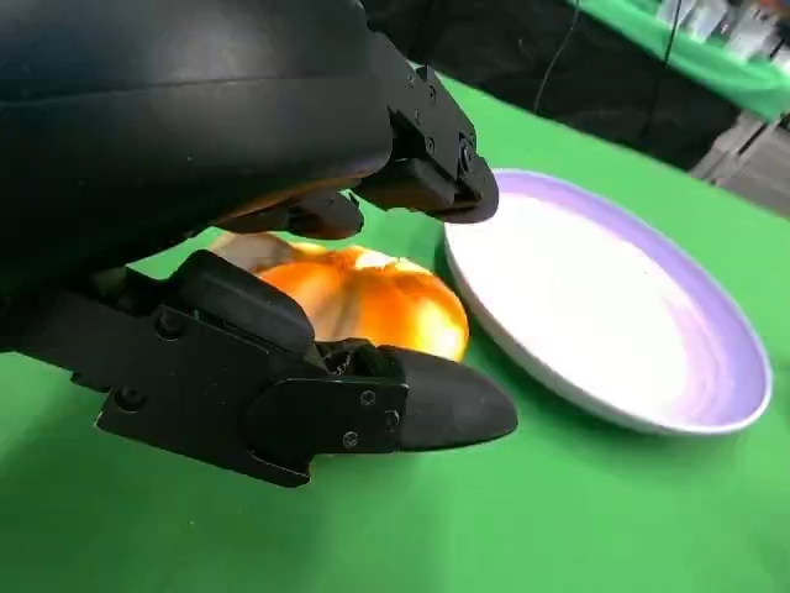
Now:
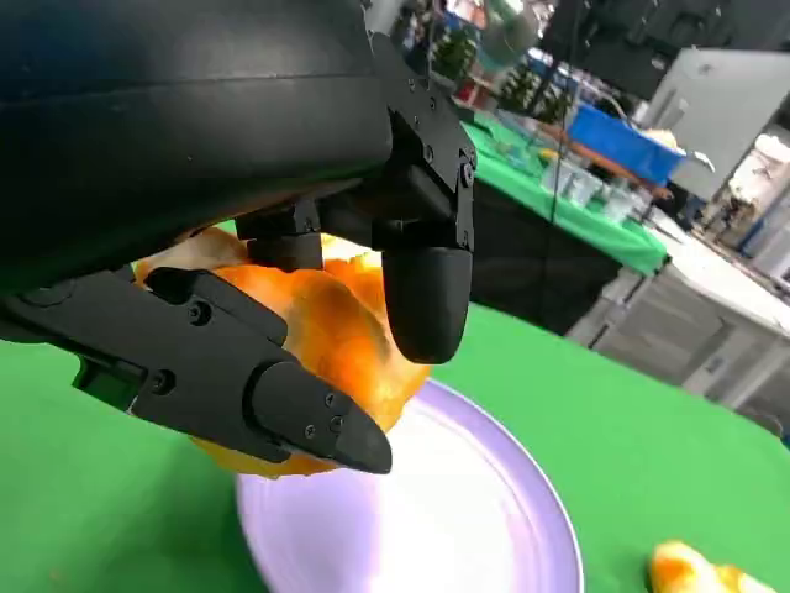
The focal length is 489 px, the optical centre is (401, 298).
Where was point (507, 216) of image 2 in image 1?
[615, 58]
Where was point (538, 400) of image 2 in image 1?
[680, 228]
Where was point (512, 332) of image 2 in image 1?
[642, 168]
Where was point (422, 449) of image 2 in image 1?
[587, 256]
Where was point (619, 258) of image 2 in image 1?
[739, 102]
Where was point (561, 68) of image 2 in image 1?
out of view
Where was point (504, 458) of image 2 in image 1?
[667, 267]
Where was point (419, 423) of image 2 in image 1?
[580, 234]
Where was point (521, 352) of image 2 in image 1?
[654, 186]
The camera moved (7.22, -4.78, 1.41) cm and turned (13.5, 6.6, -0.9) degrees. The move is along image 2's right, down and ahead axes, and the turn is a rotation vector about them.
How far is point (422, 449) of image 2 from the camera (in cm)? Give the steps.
Same point in image 1: (587, 256)
Lens distortion: small
Corrected for the turn = (587, 256) rotated by (-13.5, -6.6, 0.9) degrees = (526, 374)
Shift in x = 526 - 422 = 104 px
Pixels from centre = 526 - 401 = 125 px
Depth = (focal length * move right - pixels from centre * move ahead) / shift = (489 * 7.22 - 125 * 1.41) / 104 = (3530.58 - 176.25) / 104 = 3354.33 / 104 = 32.3 cm
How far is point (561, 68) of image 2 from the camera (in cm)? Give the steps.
Same point in image 1: out of view, so can't triangulate
Depth by eye ~ 238.1 cm
